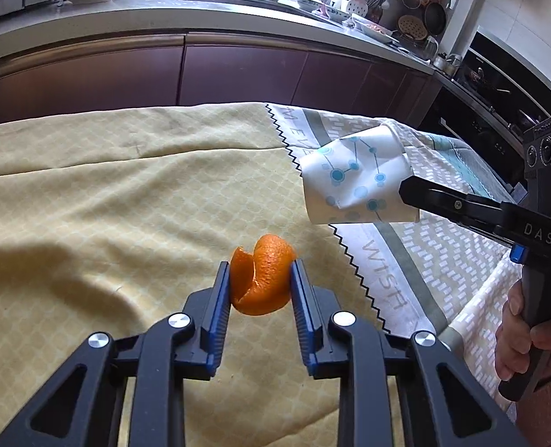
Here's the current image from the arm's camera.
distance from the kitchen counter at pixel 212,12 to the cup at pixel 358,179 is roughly 445 mm
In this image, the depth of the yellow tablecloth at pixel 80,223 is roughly 148 mm.
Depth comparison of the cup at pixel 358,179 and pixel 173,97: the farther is pixel 173,97.
